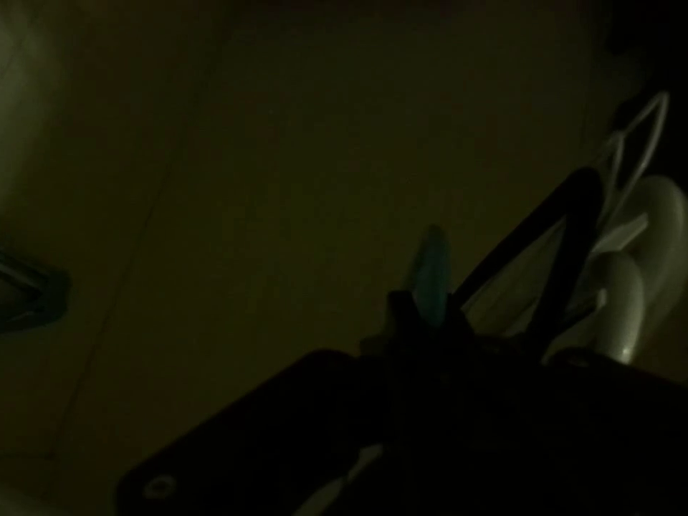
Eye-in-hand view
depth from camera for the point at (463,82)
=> about 0.848 m
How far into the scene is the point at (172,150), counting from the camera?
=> about 0.940 m
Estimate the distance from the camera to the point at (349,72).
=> about 0.911 m
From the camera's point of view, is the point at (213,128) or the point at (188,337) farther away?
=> the point at (213,128)
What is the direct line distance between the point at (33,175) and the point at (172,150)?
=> about 0.283 m
